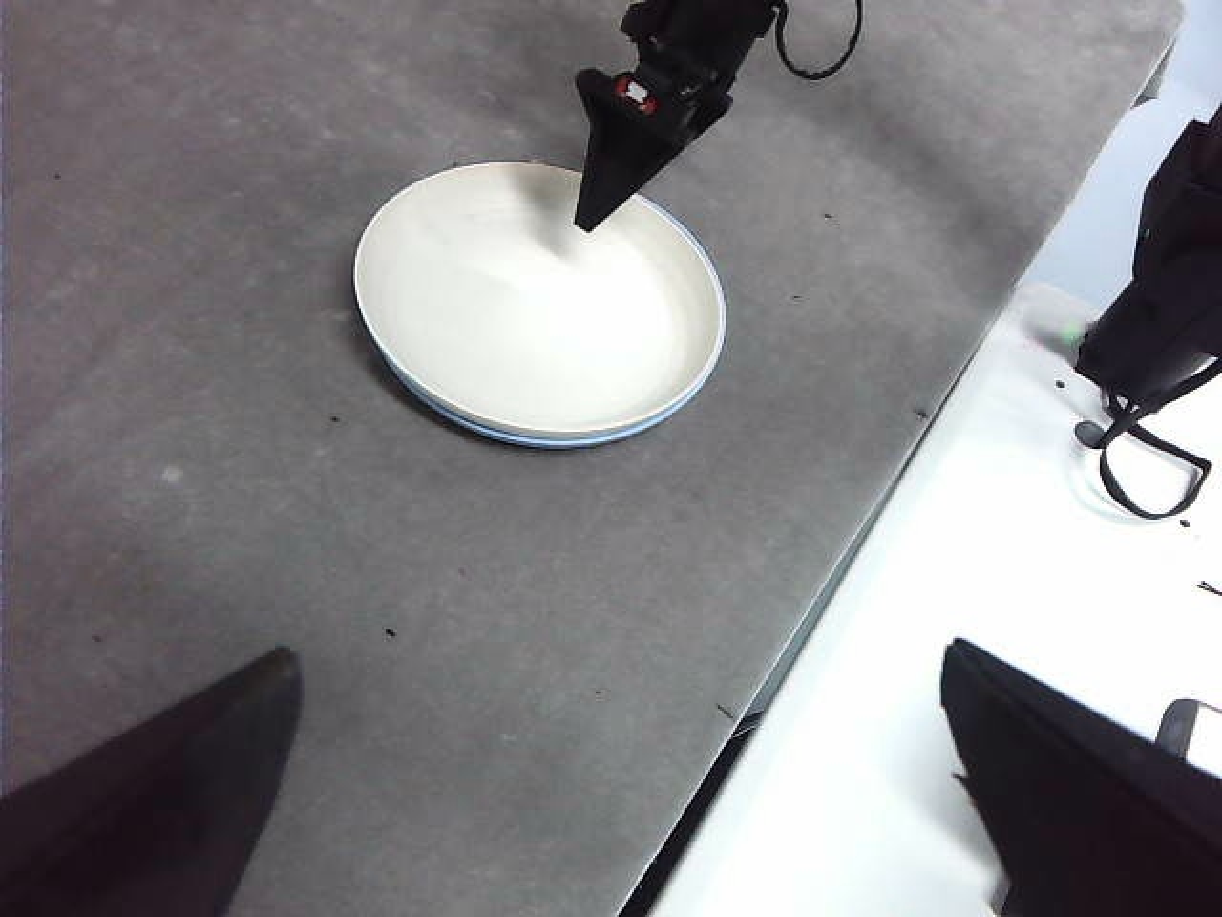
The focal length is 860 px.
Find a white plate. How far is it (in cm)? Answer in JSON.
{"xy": [545, 333], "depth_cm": 49.5}
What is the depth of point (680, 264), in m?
0.523
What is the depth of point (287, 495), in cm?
42.8
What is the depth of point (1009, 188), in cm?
63.1
